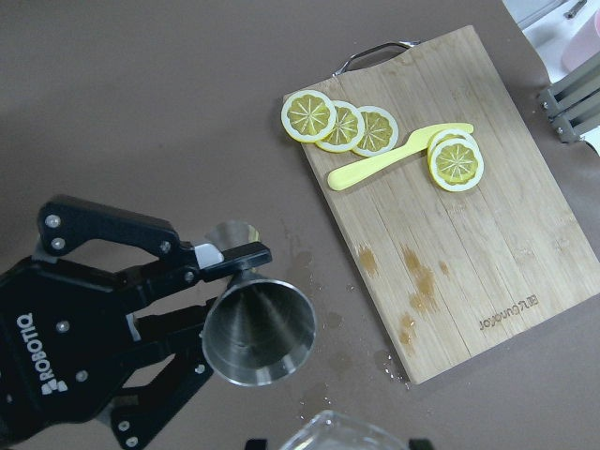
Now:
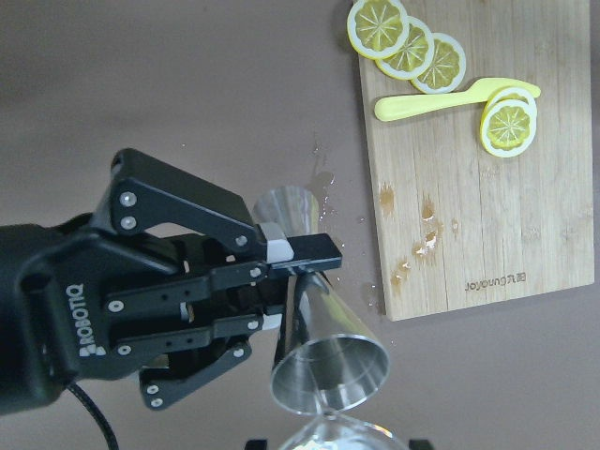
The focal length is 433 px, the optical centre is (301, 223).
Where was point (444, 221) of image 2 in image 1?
[432, 266]
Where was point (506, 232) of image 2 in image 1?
[497, 260]
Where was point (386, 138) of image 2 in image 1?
[348, 204]
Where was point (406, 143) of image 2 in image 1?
[368, 204]
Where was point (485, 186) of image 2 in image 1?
[457, 221]
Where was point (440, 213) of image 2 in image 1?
[424, 259]
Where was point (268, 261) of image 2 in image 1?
moved
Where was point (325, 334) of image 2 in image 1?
moved
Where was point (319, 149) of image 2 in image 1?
[290, 233]
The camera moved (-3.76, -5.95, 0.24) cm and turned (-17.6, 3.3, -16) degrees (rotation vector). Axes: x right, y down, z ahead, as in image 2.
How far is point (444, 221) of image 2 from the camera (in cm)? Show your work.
In image 1: (432, 266)
Lens distortion: small
Without the rotation = (432, 266) rotated by (17.6, -3.3, 16) degrees = (408, 165)
Parallax in y = 165 - 221 = -56 px
Pixels from centre = 165 - 223 = -58 px
Depth = (focal length * move down - pixels from centre * move ahead) / parallax = (433 * (-5.95) - (-58) * 0.24) / (-56) = (-2576.35 - (-13.92)) / (-56) = -2562.43 / (-56) = 45.8 cm
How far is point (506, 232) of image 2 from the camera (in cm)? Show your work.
In image 1: (497, 260)
Lens distortion: small
Without the rotation = (497, 260) rotated by (17.6, -3.3, 16) degrees = (469, 177)
Parallax in y = 177 - 232 = -55 px
Pixels from centre = 177 - 223 = -46 px
Depth = (focal length * move down - pixels from centre * move ahead) / parallax = (433 * (-5.95) - (-46) * 0.24) / (-55) = (-2576.35 - (-11.04)) / (-55) = -2565.31 / (-55) = 46.6 cm
